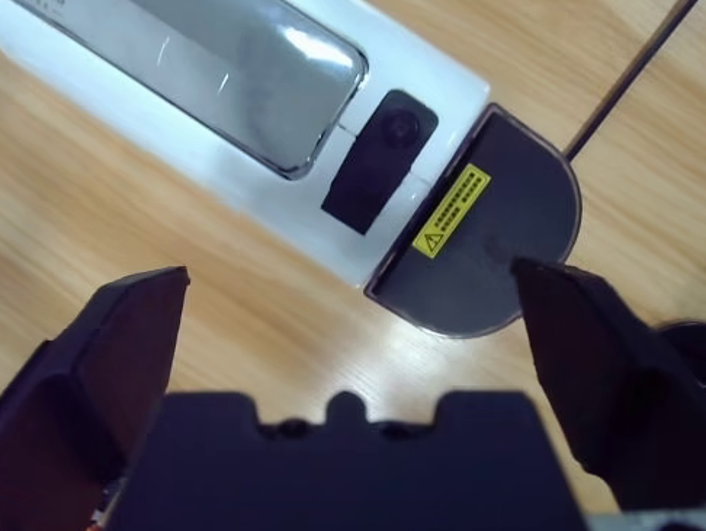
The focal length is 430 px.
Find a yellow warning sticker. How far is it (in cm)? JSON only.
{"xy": [472, 182], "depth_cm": 19.9}
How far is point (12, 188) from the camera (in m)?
0.40
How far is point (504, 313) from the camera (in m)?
0.21
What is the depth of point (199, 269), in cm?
39.2
